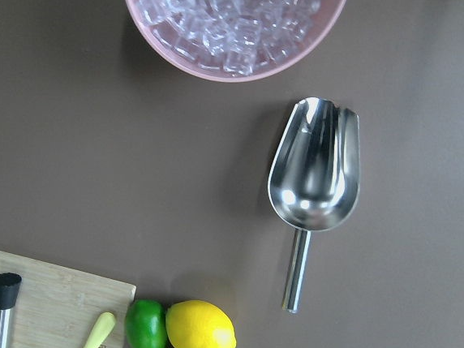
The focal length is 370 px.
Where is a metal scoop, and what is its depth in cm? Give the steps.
Pixel: (313, 182)
Endpoints: (268, 193), (344, 218)
Size in the image = sqrt((344 - 268)^2 + (218 - 193)^2) = 80 px
Physical size ≈ 8.8 cm
Distance = focal length * physical size / size in the image = 370 * 8.8 / 80 = 40.7 cm
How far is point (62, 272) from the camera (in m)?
0.47
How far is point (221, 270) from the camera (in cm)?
47.2
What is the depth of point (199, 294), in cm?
47.9
